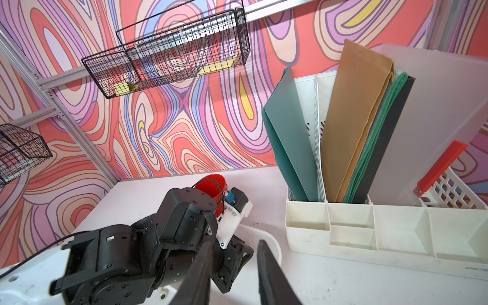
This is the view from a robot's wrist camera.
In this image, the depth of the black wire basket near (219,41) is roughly 49 cm.
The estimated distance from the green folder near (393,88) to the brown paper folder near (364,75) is 8 cm.
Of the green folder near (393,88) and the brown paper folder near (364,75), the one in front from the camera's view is the green folder.
